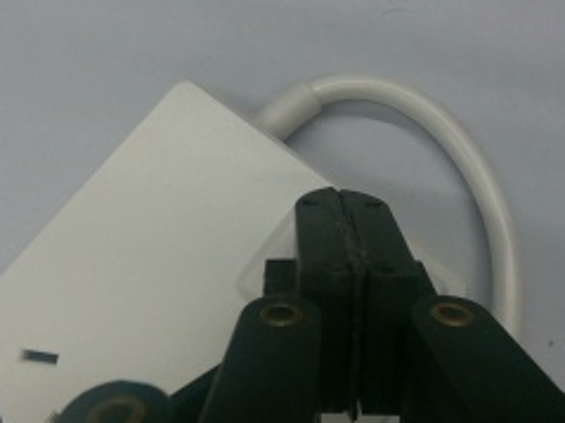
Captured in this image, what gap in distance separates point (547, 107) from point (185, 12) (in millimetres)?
111

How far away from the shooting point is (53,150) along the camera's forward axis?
148 mm

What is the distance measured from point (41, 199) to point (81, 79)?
38 millimetres

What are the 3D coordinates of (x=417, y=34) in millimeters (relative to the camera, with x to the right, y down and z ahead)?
(40, -53, 152)

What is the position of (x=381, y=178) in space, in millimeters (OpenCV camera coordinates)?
(27, -9, 141)

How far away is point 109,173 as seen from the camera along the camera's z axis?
0.12 metres

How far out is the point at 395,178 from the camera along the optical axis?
0.462ft

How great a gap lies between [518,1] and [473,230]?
0.07 metres

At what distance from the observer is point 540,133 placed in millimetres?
143

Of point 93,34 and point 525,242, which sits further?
point 93,34

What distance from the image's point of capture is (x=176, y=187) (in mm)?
117

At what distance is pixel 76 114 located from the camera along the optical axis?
0.15 meters

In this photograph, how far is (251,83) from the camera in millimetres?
150

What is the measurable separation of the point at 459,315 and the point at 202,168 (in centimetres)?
6.8

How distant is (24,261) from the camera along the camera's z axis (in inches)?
4.50

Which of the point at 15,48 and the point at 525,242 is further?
the point at 15,48

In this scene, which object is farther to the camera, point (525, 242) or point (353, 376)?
point (525, 242)

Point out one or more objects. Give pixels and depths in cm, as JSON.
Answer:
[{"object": "power strip", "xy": [121, 275], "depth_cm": 11.3}]
